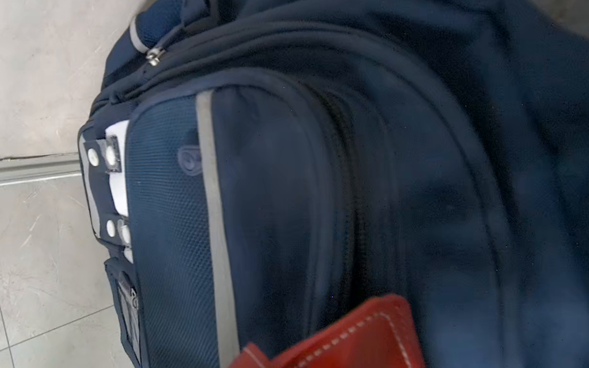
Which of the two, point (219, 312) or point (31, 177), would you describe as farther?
point (31, 177)

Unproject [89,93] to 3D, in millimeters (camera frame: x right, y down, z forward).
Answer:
(-289, -121, 416)

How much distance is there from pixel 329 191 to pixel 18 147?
0.598 metres

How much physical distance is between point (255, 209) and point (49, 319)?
0.592 metres

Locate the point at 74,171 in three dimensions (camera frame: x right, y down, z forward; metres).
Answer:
(-0.440, -0.024, 0.576)

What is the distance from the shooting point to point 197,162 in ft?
0.491

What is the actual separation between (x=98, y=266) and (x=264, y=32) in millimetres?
605

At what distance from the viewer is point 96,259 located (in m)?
0.576

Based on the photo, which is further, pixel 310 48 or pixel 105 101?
pixel 105 101

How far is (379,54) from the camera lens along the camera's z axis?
0.124 metres

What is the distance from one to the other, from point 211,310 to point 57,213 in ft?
1.876

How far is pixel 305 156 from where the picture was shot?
12.3 centimetres

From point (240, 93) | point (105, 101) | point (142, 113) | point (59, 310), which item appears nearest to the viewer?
point (240, 93)

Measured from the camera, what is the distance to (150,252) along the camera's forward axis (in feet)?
0.609

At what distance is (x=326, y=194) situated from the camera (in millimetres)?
119

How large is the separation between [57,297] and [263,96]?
24.11 inches

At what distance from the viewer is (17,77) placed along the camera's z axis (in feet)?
1.073

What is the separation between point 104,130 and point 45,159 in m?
0.446

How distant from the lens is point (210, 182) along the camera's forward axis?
145 millimetres

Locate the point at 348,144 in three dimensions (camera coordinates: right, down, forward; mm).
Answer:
(17, -13, 123)

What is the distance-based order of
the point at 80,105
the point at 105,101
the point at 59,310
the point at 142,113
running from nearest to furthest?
the point at 142,113, the point at 105,101, the point at 80,105, the point at 59,310

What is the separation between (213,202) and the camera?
0.145 metres

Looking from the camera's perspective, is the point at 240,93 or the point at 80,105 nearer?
the point at 240,93
